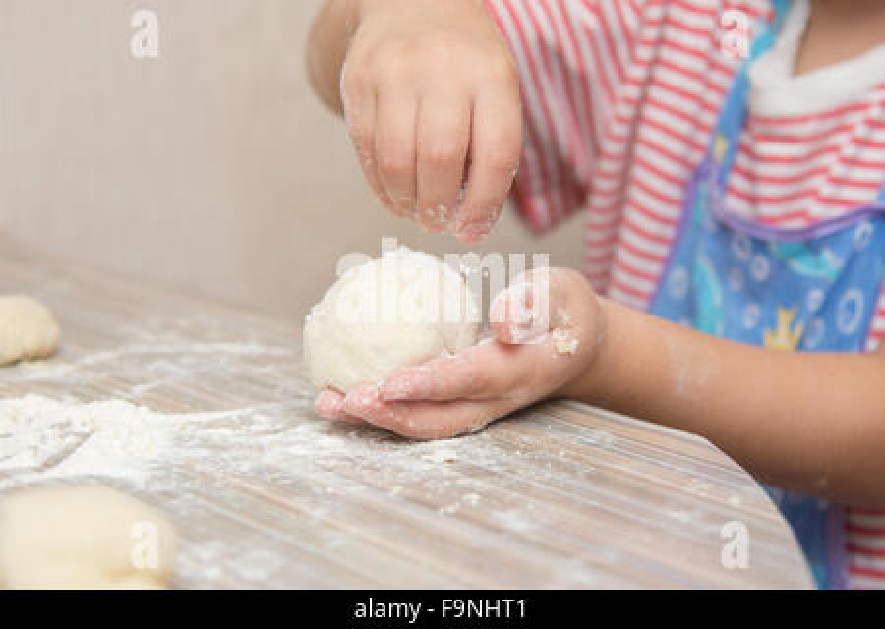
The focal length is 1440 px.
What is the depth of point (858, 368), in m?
0.62
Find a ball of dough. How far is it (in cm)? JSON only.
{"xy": [388, 319], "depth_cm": 56.8}
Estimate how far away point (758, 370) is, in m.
0.62
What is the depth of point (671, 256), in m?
0.78
